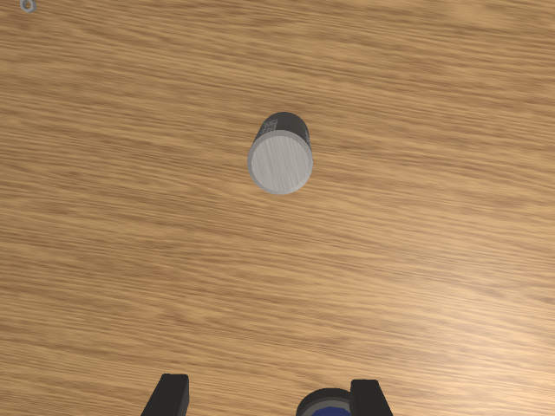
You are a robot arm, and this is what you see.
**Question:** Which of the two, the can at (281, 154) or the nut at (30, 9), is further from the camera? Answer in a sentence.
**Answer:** Checking the can at (281, 154) against the nut at (30, 9), the farther from the camera turns out to be the nut.

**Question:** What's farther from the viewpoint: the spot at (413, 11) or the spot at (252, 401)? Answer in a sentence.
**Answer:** Looking at the spot at (413, 11) and the spot at (252, 401), the one further back is the spot at (252, 401).

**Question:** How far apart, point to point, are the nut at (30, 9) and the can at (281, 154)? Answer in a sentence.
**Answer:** The straight-line distance between the nut at (30, 9) and the can at (281, 154) is 305 mm.

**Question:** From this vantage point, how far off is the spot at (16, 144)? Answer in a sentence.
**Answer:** The spot at (16, 144) sits 531 mm from the camera.

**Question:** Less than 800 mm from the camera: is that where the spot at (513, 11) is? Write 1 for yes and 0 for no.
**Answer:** 1

